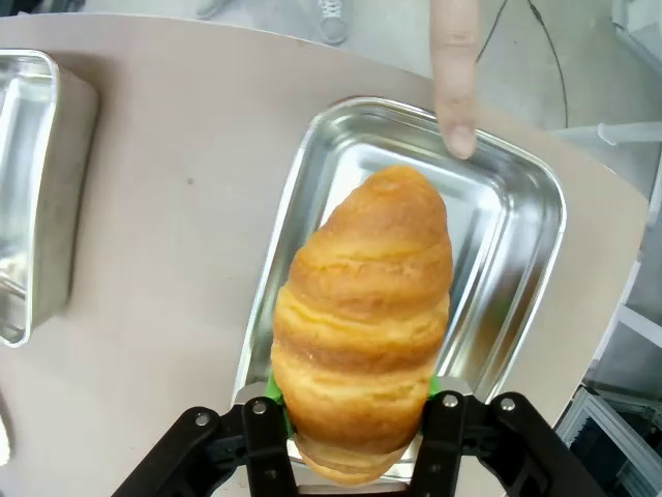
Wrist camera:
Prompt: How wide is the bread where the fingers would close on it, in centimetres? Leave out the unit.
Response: 5.2

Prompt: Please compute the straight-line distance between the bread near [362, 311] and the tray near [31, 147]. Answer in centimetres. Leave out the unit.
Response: 26.7

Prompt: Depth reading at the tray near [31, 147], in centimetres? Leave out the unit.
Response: 20.2

